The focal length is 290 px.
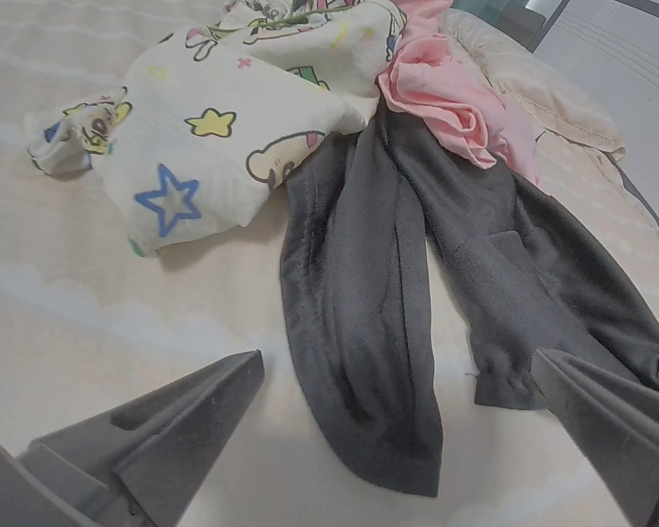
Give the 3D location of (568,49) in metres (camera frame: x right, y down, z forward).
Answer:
(0.746, -0.675, 0.573)

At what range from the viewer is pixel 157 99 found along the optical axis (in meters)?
0.119

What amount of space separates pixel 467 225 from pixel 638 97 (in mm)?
765

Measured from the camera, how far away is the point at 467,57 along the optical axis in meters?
0.477

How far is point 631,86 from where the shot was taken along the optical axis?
388 mm

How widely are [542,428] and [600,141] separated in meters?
0.698

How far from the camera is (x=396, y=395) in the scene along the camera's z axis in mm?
114

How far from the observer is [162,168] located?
10.2cm

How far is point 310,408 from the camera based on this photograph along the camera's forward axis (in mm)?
114

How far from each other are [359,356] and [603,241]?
0.368m

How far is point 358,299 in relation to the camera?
0.124 meters

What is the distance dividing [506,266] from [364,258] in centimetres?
8.5

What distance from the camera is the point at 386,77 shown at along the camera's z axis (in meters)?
0.165

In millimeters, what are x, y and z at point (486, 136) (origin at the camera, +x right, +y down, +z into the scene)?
(101, -82, 161)

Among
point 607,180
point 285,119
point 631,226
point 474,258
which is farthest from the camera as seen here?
point 607,180

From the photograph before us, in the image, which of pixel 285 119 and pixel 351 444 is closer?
pixel 351 444

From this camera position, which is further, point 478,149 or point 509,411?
point 478,149

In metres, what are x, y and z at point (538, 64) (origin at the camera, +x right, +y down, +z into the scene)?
(0.418, -0.403, 0.411)

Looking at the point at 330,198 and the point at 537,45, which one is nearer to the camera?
the point at 330,198

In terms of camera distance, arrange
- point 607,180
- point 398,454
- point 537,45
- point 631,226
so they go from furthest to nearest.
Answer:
point 537,45 → point 607,180 → point 631,226 → point 398,454

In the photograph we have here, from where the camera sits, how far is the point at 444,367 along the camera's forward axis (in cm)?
13.7

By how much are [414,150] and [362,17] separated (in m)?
0.093

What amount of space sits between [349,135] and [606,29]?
3.288 feet
